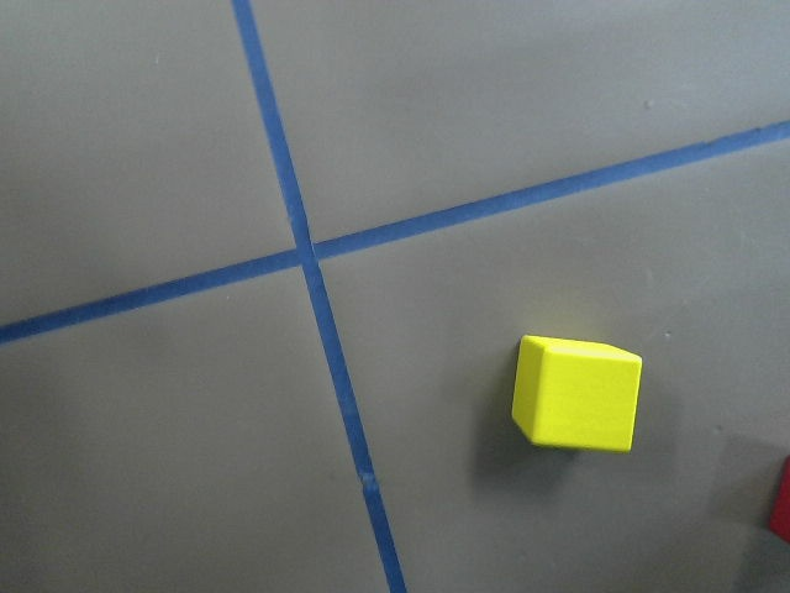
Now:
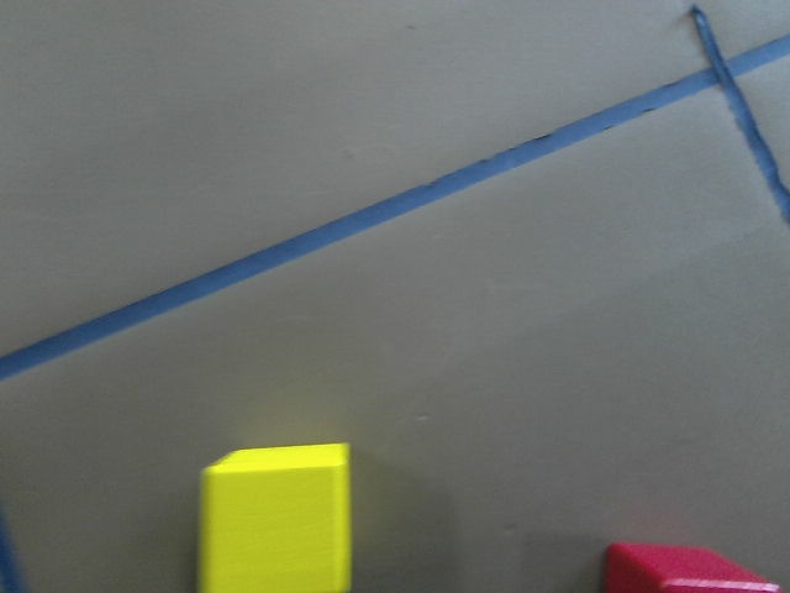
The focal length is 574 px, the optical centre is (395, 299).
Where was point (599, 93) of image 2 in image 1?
out of view
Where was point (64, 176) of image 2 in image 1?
[413, 90]
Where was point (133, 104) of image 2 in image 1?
[476, 35]
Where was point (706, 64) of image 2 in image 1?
out of view
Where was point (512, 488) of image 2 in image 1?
[726, 400]
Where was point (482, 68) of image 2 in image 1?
[773, 45]
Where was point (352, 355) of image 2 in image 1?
[622, 276]
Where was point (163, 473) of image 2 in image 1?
[463, 344]
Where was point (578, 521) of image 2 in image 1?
[770, 433]
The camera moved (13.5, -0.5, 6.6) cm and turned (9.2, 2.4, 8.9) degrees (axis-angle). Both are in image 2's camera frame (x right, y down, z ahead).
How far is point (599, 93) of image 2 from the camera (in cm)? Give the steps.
Same point in image 1: out of view, so can't triangulate
Depth ≈ 28.8 cm
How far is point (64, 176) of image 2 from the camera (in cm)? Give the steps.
Same point in image 1: (413, 90)
Lens distortion: small
With the camera's turn undone = (413, 90) rotated by (-9.2, -2.4, -8.9) degrees = (365, 191)
Parallax in x = 365 - 64 = 301 px
Pixels from centre = 365 - 395 = -30 px
Depth = (focal length · move right - pixels from centre · move ahead) / parallax = (574 · 13.5 - (-30) · 6.6) / 301 = (7749 - (-198)) / 301 = 7947 / 301 = 26.4 cm
